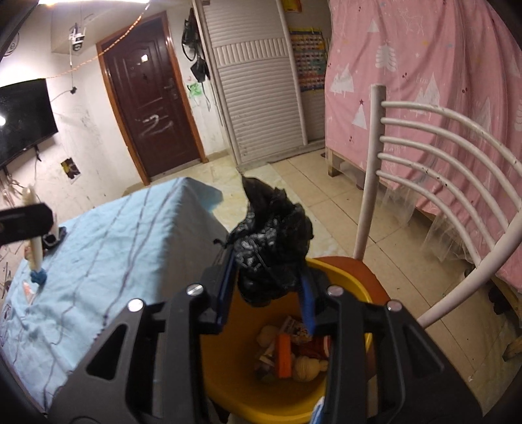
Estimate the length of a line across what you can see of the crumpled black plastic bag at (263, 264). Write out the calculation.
Real size: about 7.1 cm
Endpoints: (254, 307), (281, 188)
Size in the image = sqrt((281 - 254)^2 + (307 - 188)^2) = 122 px
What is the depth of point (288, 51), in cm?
143.7
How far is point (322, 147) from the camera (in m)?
2.083
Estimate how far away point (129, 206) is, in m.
0.267
